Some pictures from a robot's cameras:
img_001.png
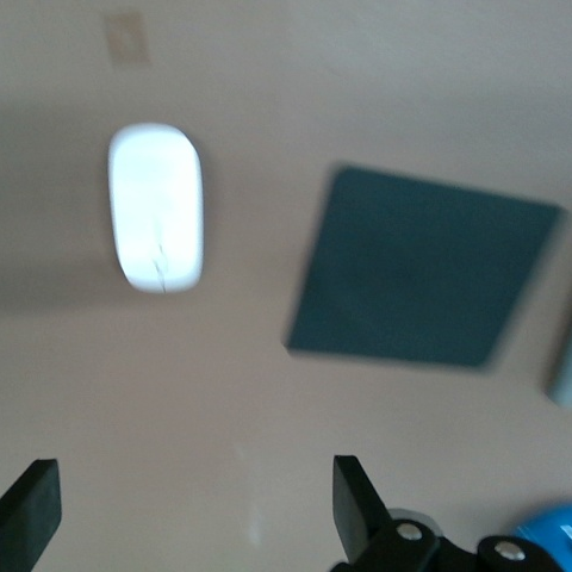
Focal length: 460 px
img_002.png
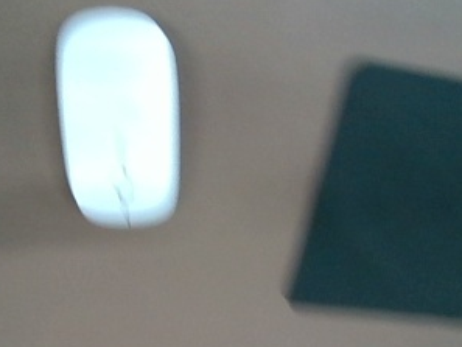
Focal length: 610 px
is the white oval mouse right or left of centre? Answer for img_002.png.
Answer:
left
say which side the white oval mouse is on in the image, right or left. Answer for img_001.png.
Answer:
left
